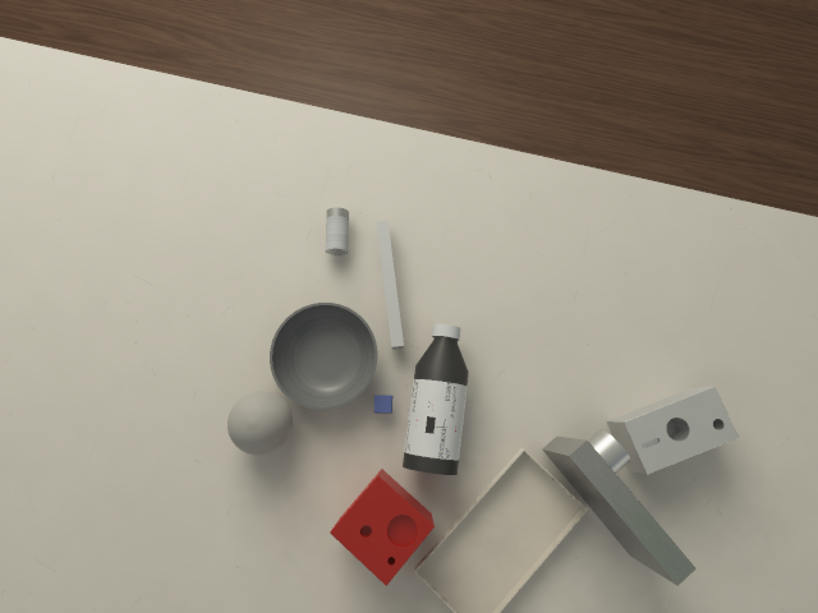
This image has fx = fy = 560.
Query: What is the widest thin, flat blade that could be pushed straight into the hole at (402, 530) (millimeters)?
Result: 29
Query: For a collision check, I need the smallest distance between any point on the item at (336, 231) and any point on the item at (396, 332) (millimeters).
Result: 33
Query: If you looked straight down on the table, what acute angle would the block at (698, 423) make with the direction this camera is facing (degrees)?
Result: 70
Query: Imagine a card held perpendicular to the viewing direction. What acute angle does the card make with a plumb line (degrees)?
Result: 79
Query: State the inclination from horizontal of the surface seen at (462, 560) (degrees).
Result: 0
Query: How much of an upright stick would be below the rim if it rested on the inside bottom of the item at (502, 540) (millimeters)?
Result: 14
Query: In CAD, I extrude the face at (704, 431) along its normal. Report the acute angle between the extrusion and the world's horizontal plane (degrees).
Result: 90
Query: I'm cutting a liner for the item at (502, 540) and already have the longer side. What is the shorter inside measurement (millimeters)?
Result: 87
